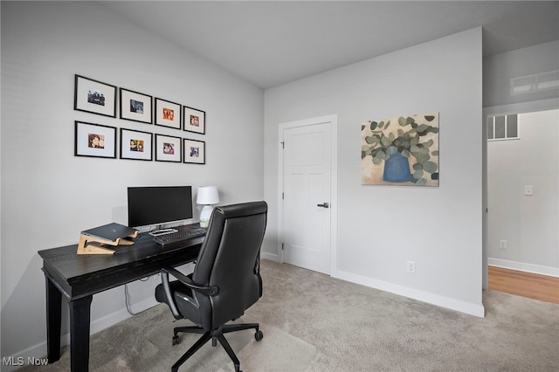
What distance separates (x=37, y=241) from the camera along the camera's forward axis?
1657mm

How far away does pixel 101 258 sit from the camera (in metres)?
1.47

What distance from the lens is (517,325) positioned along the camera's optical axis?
2.03 m

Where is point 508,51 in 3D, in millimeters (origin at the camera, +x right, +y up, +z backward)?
(2470, 1454, -2531)

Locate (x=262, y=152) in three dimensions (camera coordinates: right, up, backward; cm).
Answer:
(-27, 54, -376)

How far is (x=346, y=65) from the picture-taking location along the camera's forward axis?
2.97m

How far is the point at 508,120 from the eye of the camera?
133 inches

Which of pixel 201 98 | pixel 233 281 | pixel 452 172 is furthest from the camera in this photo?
pixel 201 98

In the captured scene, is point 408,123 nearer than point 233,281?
No

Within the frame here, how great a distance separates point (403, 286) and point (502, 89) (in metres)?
2.40

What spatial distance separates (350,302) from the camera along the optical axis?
243cm

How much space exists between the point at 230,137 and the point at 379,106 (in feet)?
6.26

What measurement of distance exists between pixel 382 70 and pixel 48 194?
3.35 metres

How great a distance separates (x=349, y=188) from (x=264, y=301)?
1.66 m

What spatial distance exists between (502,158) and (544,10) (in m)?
2.02

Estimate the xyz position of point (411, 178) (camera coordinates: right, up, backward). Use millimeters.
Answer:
(1426, 80, -2531)

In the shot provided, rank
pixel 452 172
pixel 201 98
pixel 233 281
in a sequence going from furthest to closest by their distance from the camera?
pixel 201 98
pixel 452 172
pixel 233 281

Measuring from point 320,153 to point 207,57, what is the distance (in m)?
1.83

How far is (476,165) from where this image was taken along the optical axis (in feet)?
7.31

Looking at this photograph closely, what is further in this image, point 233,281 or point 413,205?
point 413,205

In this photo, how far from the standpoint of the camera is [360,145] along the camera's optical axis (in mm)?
2877

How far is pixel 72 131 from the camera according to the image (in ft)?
5.91
